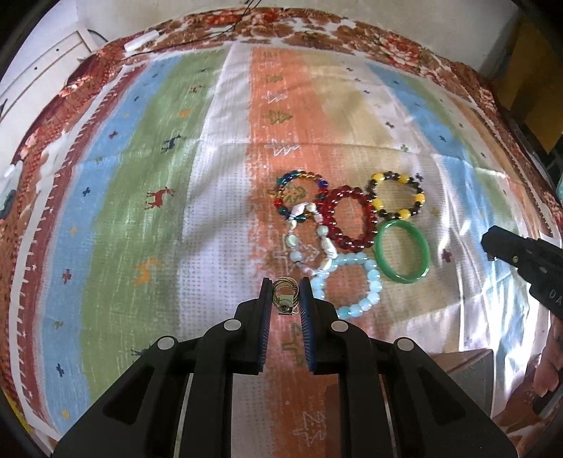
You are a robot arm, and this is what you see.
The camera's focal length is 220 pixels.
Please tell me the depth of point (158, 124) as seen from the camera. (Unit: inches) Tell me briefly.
Estimated at 10.0 in.
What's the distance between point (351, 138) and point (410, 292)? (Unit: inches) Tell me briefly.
Roughly 8.4 in in a straight line.
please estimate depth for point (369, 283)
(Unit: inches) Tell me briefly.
Close to 7.5 in.
